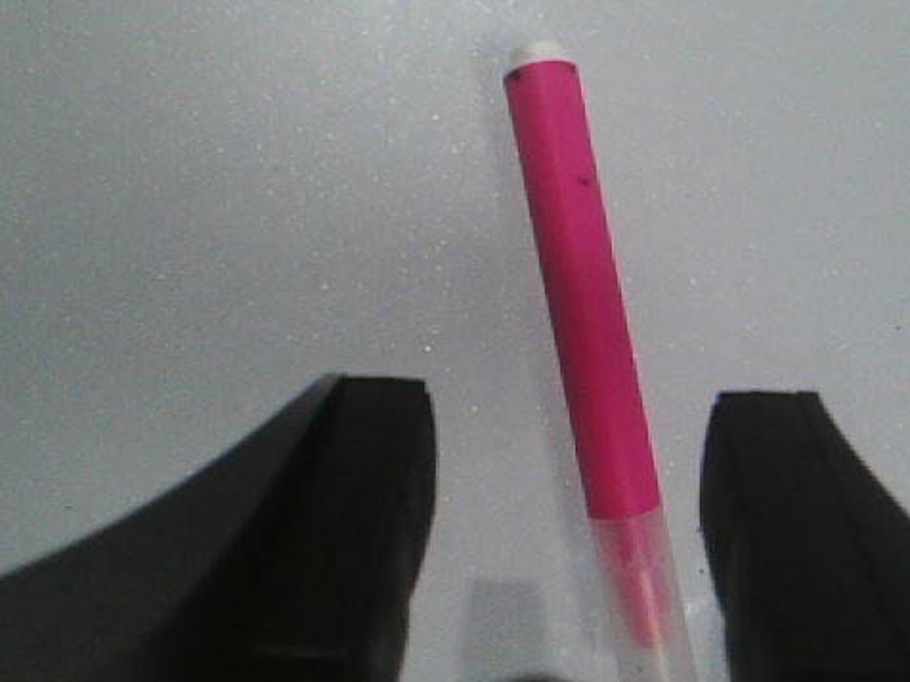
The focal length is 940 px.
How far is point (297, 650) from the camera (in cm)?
7.5
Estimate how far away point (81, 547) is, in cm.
7.4
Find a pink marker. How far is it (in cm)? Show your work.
Pixel: (540, 85)
Edges: (563, 388), (635, 375)
Size in pixels = sqrt((635 - 563)**2 + (388 - 375)**2) = 73 px
True size ~ 1.5 cm
Depth = focal length * true size / size in pixels = 940 * 1.5 / 73 = 19.3 cm
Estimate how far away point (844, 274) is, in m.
0.203
